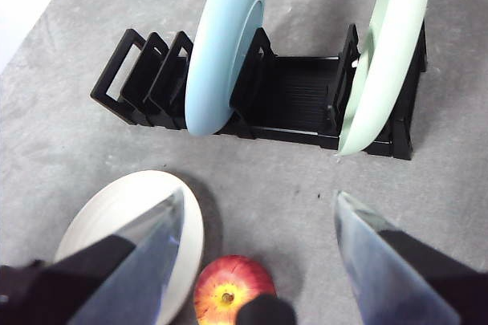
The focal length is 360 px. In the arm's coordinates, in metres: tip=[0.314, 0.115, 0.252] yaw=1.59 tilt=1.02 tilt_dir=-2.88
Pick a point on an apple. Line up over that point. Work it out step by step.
Apple: at (233, 280)
Where the gripper would land: (355, 307)
Error right in the image ≈ -0.093 m
Error up in the image ≈ 0.017 m
Image right, in the arm's axes = (cos(yaw), sin(yaw)) = (cos(1.59), sin(1.59)) = (-0.019, 1.000)
Image up, in the arm's axes = (-sin(yaw), cos(yaw)) = (-1.000, -0.019)
Move = error right · image right + error up · image up = -0.093 · (-0.019, 1.000) + 0.017 · (-1.000, -0.019) = (-0.015, -0.093) m
New position = tip + move = (0.314, 0.115) + (-0.015, -0.093) = (0.299, 0.022) m
Distance to move = √((-0.015)² + (-0.093)²) = 0.094 m
Lined up before moving (within 0.02 m)? 0.094 ≥ 0.02, so no
